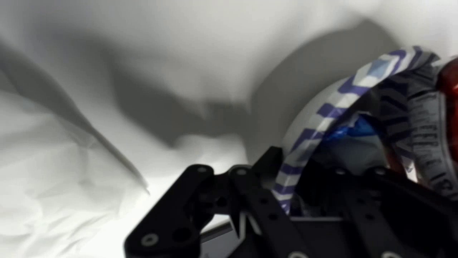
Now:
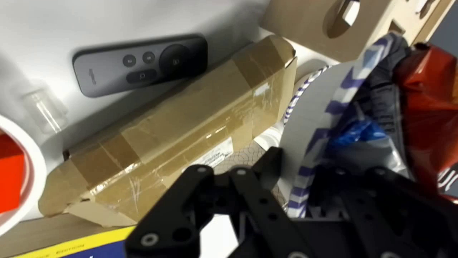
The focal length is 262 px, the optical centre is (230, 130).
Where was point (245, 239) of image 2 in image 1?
on the gripper
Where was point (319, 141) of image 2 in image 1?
moved
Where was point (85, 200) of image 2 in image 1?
out of view
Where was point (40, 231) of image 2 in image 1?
out of view
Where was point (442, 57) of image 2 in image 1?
out of view
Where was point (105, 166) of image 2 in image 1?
out of view
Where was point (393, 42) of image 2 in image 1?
moved
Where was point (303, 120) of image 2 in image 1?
moved
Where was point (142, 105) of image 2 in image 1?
out of view
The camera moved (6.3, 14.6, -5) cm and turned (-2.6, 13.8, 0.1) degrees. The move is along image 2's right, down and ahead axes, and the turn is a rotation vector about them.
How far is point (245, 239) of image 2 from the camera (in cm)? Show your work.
Same point in image 1: it moves with the camera, so can't triangulate
Estimated depth ≈ 8.7 cm
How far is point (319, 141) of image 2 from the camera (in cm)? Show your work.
Same point in image 1: it moved, so can't triangulate
Estimated depth ≈ 12.3 cm
